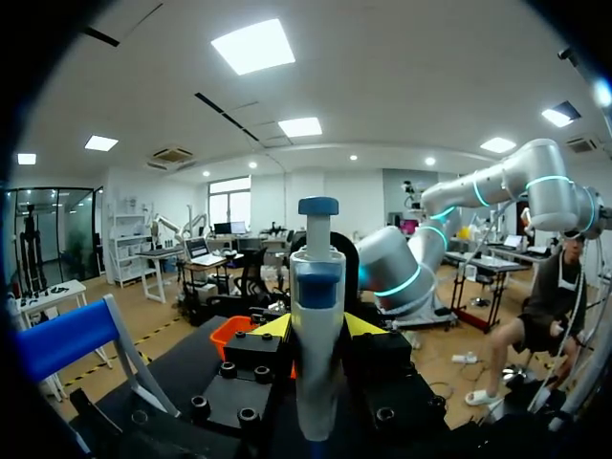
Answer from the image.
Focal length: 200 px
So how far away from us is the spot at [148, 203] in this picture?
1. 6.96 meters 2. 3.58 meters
2
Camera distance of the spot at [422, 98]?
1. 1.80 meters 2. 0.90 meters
1
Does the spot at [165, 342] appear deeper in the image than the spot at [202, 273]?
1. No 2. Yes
1
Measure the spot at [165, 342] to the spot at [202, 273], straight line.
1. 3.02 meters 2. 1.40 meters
2
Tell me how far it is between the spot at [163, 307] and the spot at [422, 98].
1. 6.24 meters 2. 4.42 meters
2
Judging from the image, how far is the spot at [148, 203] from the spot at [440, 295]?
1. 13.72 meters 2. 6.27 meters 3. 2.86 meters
2
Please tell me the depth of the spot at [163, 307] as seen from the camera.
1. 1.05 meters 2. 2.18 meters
2
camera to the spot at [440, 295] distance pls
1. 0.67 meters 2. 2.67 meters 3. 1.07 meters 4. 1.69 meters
2
